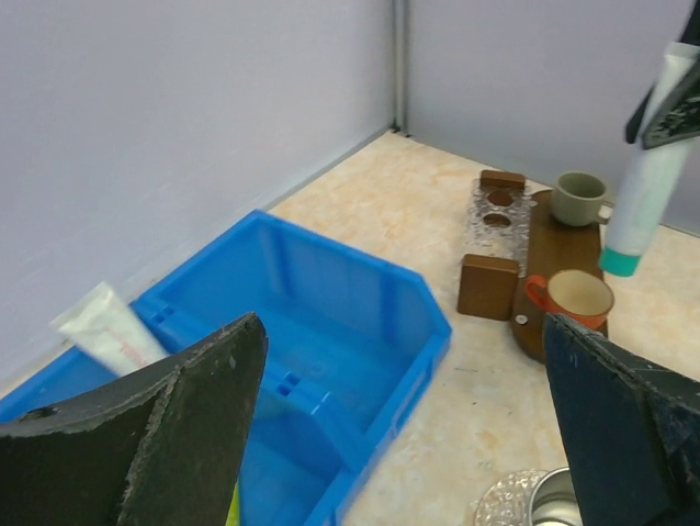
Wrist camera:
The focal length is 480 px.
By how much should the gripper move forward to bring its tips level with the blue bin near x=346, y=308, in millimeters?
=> about 211 mm
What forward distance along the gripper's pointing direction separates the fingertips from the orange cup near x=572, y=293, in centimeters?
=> about 19 cm
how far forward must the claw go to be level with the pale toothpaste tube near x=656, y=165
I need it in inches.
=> about 7 in
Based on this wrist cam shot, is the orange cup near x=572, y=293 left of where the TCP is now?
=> nope
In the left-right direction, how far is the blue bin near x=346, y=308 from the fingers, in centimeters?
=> left 6 cm
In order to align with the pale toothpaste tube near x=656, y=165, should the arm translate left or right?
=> right
